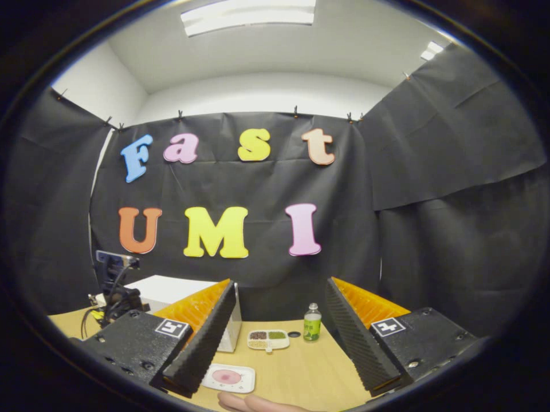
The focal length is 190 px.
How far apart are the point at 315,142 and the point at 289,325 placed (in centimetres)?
112.3

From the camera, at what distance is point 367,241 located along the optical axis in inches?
34.16

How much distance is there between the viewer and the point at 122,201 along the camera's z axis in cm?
83.5

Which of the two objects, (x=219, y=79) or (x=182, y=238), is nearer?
(x=182, y=238)

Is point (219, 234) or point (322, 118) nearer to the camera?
point (219, 234)

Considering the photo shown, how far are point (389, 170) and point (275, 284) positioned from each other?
877 millimetres

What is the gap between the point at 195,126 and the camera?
102.9cm

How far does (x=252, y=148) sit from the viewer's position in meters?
1.01

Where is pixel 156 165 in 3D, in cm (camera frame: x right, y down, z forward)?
(-73.5, -28.9, 94.6)

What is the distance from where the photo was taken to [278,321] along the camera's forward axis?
70.1cm

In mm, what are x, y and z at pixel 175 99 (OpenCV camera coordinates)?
(-932, -1147, 1250)

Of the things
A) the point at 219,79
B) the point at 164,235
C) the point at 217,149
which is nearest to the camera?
the point at 164,235

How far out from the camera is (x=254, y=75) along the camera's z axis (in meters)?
1.43

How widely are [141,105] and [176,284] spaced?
6.136 ft

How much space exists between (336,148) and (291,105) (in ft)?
1.79

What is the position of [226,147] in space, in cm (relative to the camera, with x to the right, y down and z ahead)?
(-28.4, -38.8, 100.5)

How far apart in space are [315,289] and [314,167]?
74.9cm

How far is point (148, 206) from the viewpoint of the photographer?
0.89m

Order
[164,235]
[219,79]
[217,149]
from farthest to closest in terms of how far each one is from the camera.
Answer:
[219,79] → [217,149] → [164,235]

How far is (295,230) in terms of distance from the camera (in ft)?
2.95

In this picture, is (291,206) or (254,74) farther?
(254,74)

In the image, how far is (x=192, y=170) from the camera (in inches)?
37.91

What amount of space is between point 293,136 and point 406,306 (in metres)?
1.23
